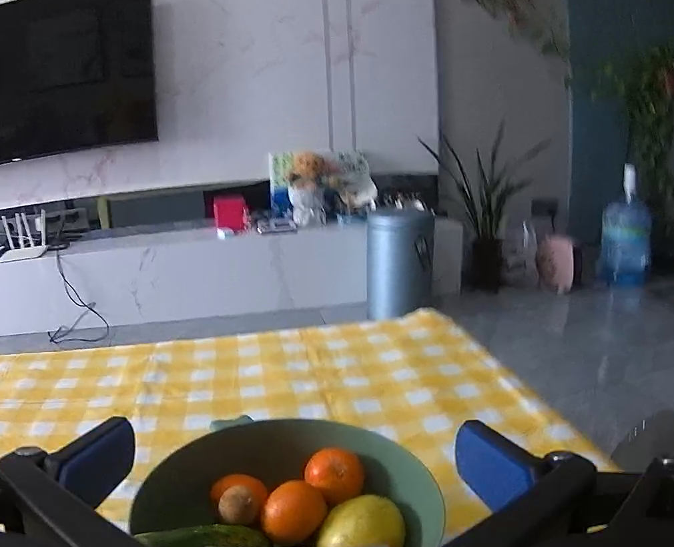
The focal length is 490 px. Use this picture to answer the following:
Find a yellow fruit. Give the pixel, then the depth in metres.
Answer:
(360, 521), 0.290 metres

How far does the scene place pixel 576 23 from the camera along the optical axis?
2.13m

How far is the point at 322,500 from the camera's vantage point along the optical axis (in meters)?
0.31

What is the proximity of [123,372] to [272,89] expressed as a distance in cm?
160.2

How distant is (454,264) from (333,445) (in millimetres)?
1761

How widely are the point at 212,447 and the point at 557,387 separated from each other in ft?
4.17

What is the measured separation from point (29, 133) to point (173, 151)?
24.15 inches

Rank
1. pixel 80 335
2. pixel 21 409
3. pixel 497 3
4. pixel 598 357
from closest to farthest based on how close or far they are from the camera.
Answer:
1. pixel 21 409
2. pixel 598 357
3. pixel 80 335
4. pixel 497 3

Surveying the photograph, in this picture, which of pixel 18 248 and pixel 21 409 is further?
pixel 18 248

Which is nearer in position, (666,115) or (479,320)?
(479,320)

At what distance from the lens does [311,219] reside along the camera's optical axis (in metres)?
2.01

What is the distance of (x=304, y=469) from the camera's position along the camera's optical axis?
0.37 meters

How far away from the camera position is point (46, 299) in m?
1.70

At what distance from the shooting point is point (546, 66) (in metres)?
2.19

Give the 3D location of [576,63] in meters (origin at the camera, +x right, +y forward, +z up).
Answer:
(1.234, 2.183, 1.080)

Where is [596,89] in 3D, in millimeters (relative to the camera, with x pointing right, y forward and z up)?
(1326, 2178, 946)

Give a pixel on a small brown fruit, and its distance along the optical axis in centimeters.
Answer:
(238, 506), 29.4 centimeters

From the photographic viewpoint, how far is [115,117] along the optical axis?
1.75 metres

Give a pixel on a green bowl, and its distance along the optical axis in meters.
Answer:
[392,461], 0.337 meters

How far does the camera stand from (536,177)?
7.640ft
